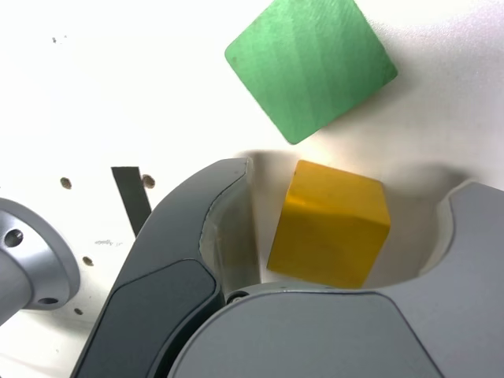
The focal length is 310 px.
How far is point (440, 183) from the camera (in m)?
0.138
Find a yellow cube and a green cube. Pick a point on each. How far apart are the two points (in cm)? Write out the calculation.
Yellow cube: pixel (333, 227), depth ~ 11.7 cm
Green cube: pixel (310, 58), depth ~ 9.3 cm
Difference across the image ~ 5.6 cm
Depth difference = 11.7 - 9.3 = 2.4 cm
Distance = sqrt(difference across the image**2 + depth difference**2) = sqrt(5.6**2 + 2.4**2) = 6.1 cm
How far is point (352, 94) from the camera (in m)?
0.094
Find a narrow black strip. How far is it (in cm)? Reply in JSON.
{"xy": [127, 176], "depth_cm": 18.5}
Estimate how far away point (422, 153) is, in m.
0.134
